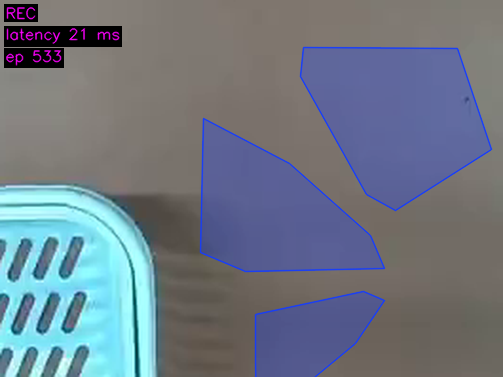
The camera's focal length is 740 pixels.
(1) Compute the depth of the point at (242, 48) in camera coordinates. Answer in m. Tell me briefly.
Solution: Estimated at 0.616 m.
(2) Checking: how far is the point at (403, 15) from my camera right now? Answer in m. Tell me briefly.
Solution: 0.629 m or so.
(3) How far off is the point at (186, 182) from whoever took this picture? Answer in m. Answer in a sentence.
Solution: That's 0.618 m.
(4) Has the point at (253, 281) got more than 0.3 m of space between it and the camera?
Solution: Yes
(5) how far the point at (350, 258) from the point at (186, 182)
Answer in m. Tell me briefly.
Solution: Approximately 0.152 m.
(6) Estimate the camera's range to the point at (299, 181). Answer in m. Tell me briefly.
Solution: Approximately 0.628 m.
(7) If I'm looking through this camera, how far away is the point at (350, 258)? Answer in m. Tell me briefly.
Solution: Roughly 0.636 m from the viewpoint.
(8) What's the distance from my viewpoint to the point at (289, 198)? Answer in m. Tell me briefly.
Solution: Looks like 0.628 m.
